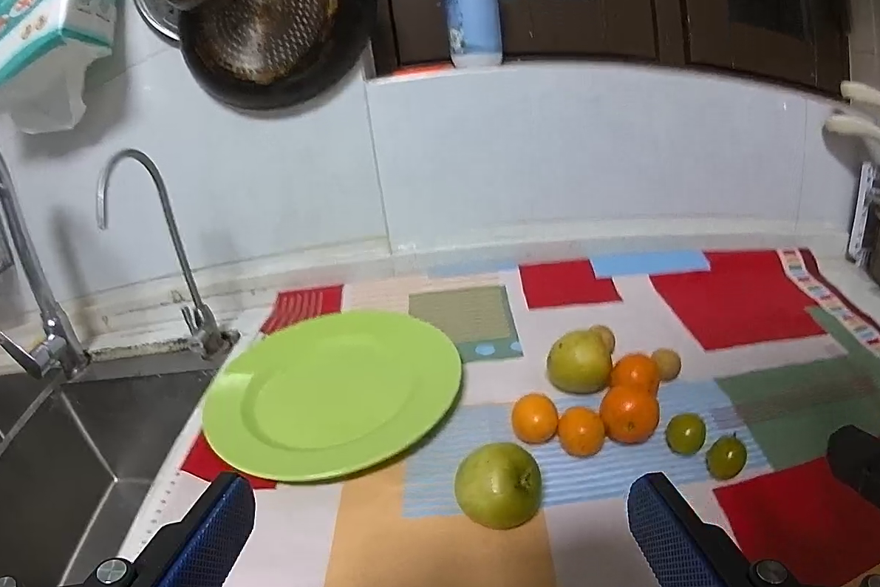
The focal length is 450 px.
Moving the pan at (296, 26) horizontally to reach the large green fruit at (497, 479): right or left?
right
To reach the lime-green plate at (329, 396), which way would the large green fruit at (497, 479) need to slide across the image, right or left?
left
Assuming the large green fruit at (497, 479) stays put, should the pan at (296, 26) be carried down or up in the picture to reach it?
down
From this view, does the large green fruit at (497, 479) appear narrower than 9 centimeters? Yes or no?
yes
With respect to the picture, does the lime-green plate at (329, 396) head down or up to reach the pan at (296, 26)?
up
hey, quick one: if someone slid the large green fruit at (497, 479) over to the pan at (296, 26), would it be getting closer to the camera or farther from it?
farther
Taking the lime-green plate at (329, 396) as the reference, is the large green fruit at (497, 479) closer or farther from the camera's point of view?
closer
